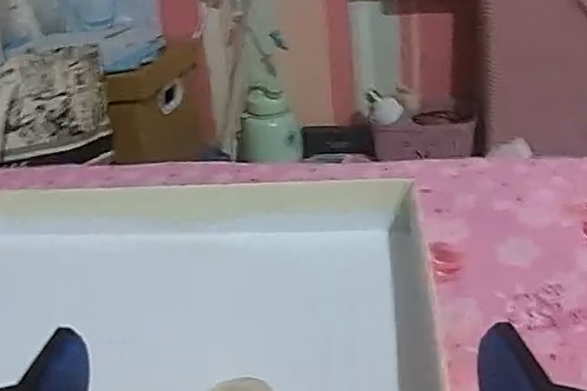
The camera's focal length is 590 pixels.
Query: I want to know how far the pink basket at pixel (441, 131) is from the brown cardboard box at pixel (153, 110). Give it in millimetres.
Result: 497 mm
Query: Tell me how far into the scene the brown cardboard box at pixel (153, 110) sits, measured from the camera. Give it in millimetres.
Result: 955 mm
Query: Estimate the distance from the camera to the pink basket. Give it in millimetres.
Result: 1008 mm
